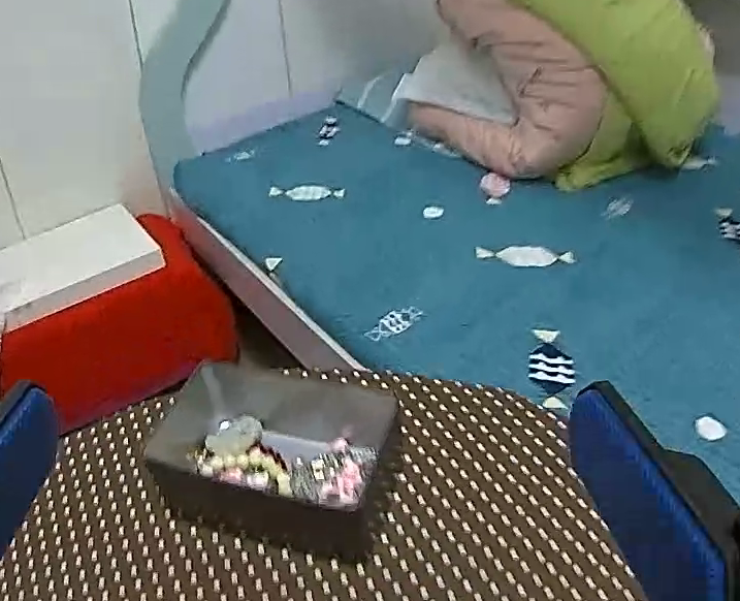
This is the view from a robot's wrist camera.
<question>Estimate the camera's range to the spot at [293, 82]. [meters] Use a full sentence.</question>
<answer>The spot at [293, 82] is at a depth of 1.650 m.</answer>
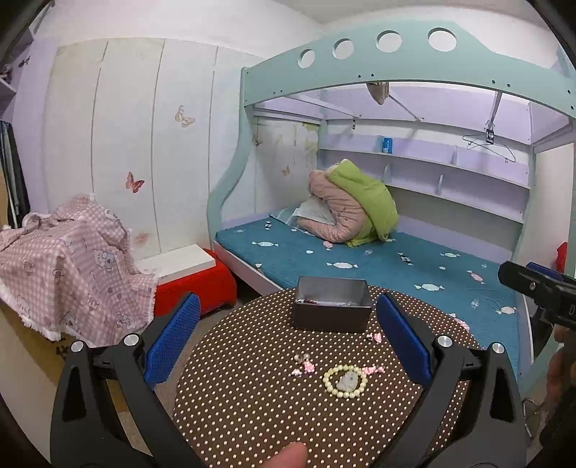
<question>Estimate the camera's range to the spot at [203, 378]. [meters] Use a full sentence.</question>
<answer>The spot at [203, 378] is at a depth of 0.272 m.</answer>
